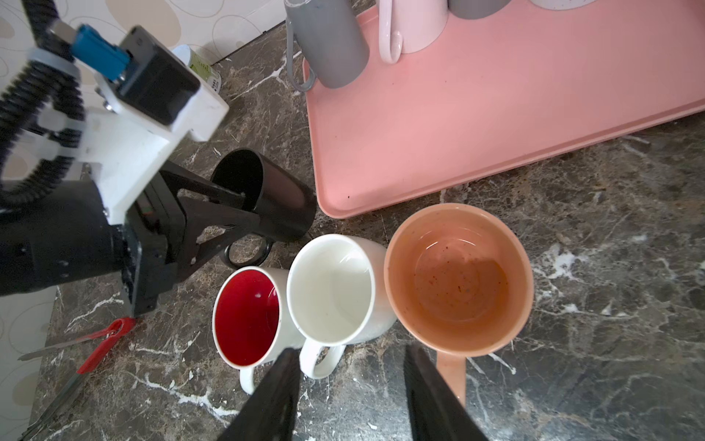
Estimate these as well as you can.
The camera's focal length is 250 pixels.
Does the white mug near (255, 329) lie on the left-hand or right-hand side of the gripper?
My answer: left.

what sideways move puts the gripper in line with the orange mug near (459, 276) in inches?
Approximately 4.0 inches to the right.

I need to know whether the pink tray near (530, 83) is less than 20 inches from the hand's fingertips.
yes

After going 2 inches forward, am I still short of the handle near (309, 357)?
yes

Left of the end effector or right of it, where's the handle near (309, 357)?
Left!

how far away is the orange mug near (459, 276) from the camera in this shot
I need it in inches.
9.1 inches, roughly.

